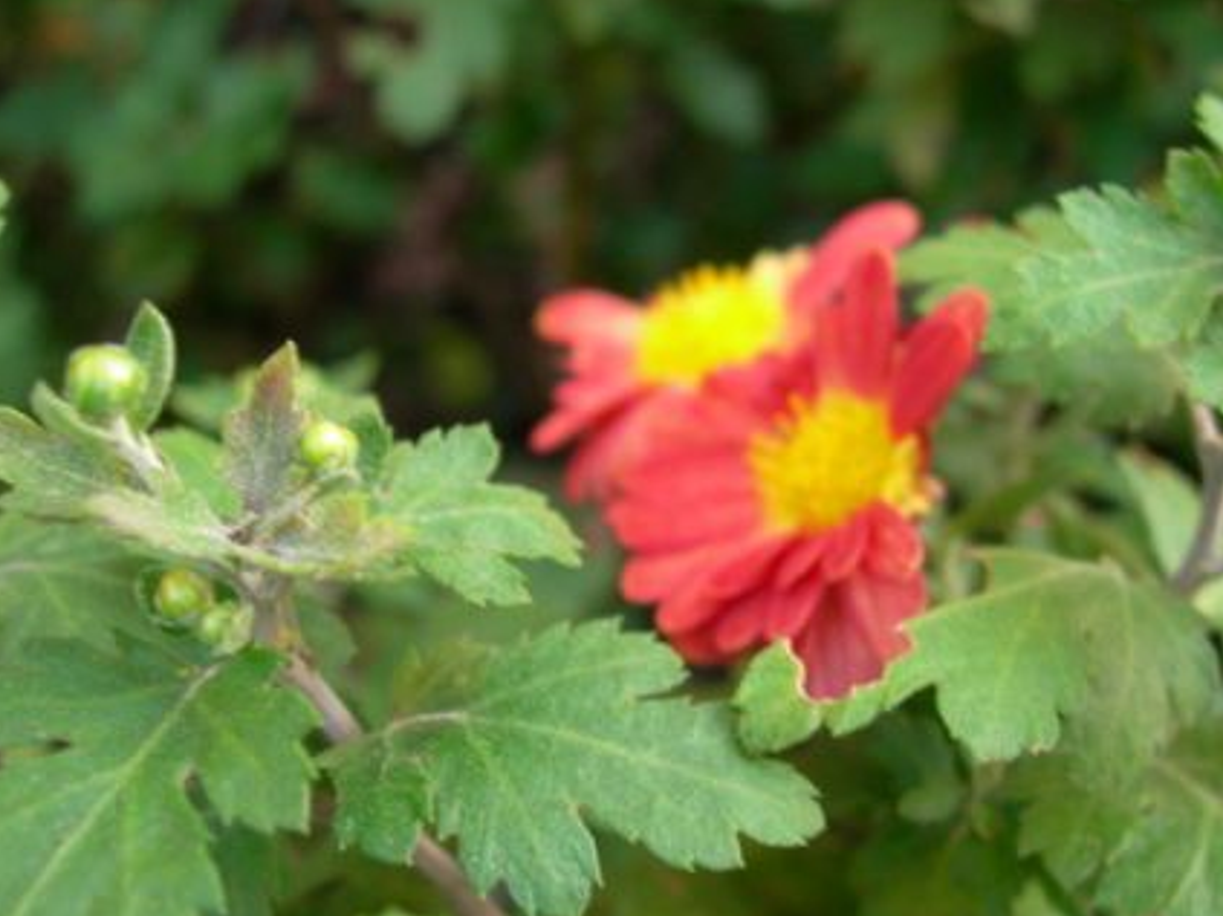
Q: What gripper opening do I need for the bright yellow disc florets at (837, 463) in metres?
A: The real width of the bright yellow disc florets at (837, 463) is roughly 0.015 m.
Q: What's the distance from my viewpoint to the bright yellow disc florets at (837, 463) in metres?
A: As far as I can tell, the bright yellow disc florets at (837, 463) are 0.270 m from the camera.
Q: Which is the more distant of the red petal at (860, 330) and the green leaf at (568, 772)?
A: Out of the red petal at (860, 330) and the green leaf at (568, 772), the one further from the camera is the red petal.
